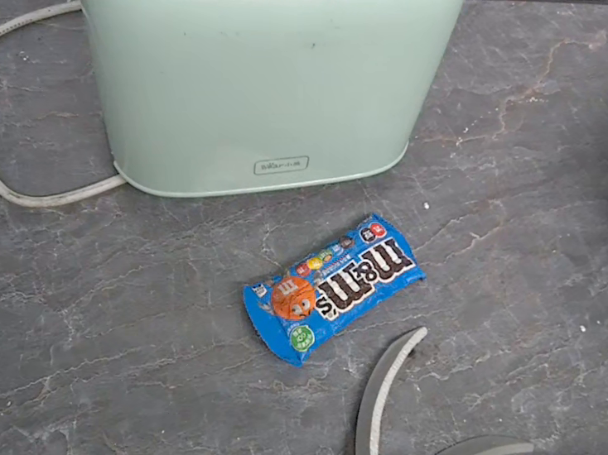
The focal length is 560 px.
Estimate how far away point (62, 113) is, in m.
0.433
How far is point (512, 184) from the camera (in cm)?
45.9
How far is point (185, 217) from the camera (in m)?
0.406
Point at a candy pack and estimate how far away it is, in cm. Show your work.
Pixel: (360, 270)
Opposite edges: (312, 252), (352, 322)
Size in pixels = √((352 - 312)² + (322 - 252)²) = 81 px
Real size ≈ 5.3 cm
Depth = focal length · real size / size in pixels = 560 · 5.3 / 81 = 36.6 cm
